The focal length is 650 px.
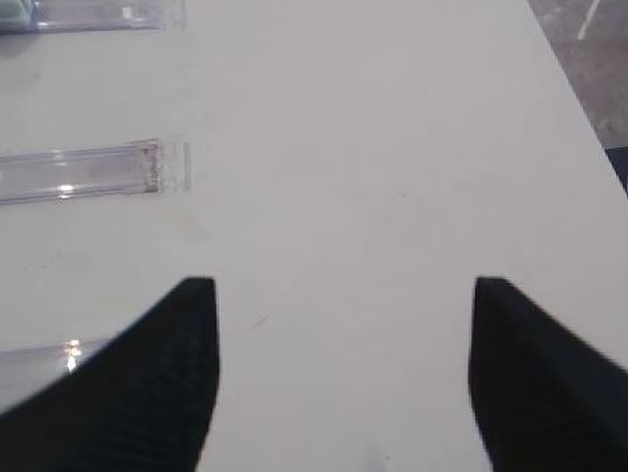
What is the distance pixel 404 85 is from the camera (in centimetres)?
44.5

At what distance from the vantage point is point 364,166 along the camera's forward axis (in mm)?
404

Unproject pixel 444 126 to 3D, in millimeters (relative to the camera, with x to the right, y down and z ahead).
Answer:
(87, -72, 424)

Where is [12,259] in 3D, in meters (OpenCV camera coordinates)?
(-0.161, 0.012, 0.361)

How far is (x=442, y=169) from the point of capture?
404 mm

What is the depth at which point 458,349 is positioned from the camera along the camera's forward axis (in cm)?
33.9

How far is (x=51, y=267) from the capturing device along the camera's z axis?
14.15 inches

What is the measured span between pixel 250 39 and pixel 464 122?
166mm

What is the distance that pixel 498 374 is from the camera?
4.10 inches

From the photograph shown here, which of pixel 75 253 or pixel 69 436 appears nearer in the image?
pixel 69 436

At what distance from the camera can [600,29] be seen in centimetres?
168.7

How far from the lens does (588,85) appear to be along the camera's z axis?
1.56 metres

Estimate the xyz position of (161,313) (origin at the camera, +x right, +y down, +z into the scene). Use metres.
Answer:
(-0.024, 0.012, 0.104)

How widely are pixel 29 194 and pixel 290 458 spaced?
8.36 inches

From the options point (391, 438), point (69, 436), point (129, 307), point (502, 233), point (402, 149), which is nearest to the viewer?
point (69, 436)

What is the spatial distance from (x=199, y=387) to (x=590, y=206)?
34.1cm

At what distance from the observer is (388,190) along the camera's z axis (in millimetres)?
394

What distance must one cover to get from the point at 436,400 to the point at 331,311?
0.07m

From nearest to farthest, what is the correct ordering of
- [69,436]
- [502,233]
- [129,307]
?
[69,436] < [129,307] < [502,233]

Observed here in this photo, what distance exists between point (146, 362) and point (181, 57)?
1.299 feet

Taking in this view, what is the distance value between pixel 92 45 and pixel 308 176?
18.8 centimetres

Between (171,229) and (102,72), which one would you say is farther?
(102,72)
